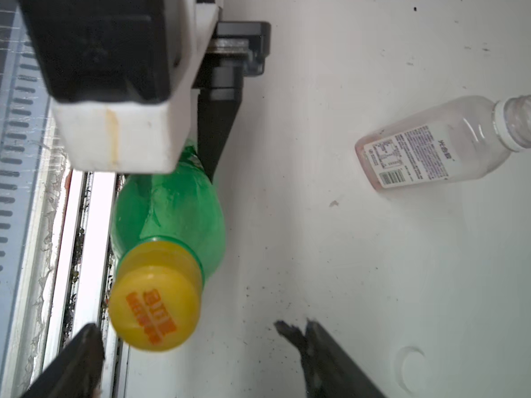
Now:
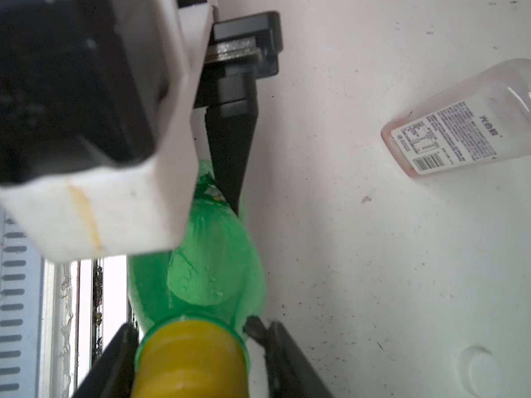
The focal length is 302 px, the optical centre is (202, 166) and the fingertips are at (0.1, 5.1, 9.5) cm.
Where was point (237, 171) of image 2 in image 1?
[217, 145]
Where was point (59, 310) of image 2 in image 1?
[39, 262]
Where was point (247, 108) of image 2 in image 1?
[233, 96]
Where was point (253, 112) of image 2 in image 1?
[238, 100]
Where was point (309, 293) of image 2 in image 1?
[272, 279]
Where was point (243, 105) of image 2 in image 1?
[230, 93]
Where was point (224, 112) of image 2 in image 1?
[213, 96]
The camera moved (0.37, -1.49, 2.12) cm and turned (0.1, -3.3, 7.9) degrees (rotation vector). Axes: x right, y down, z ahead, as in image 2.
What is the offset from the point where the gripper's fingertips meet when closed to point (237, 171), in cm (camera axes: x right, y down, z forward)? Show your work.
In image 1: (217, 145)
Lens distortion: small
Without the rotation = (217, 145) rotated by (-0.1, 3.3, -7.9) degrees = (231, 142)
Shift in y = 142 - 171 = -29 px
Pixels from centre = 142 - 166 = -24 px
Depth = (focal length × move down - pixels from centre × move ahead) / shift = (302 × (-1.49) - (-24) × 2.12) / (-29) = (-449.98 - (-50.88)) / (-29) = -399.1 / (-29) = 13.8 cm
Right of the camera = (x - centre x) × depth / focal length = (237 - 202) × 13.8 / 302 = 1.6 cm
Down from the camera = (y - centre y) × depth / focal length = (171 - 166) × 13.8 / 302 = 0.2 cm
From the fingertips = (right, down, depth) - fingertips = (1.6, 0.2, 13.8) - (0.1, 5.1, 9.5) = (1.5, -4.9, 4.3) cm
Would closing now pinch that exact spot? no
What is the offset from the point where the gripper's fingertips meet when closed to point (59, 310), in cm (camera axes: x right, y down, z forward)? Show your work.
In image 1: (39, 262)
Lens distortion: small, but non-square pixels can throw off triangulation
Depth by eye ≈ 25.4 cm
Right of the camera ≈ -12.1 cm
Down from the camera ≈ 11.3 cm
From the fingertips = (right, down, depth) - fingertips = (-12.1, 11.3, 25.4) - (0.1, 5.1, 9.5) = (-12.2, 6.2, 15.9) cm
Would closing now pinch that exact spot? no
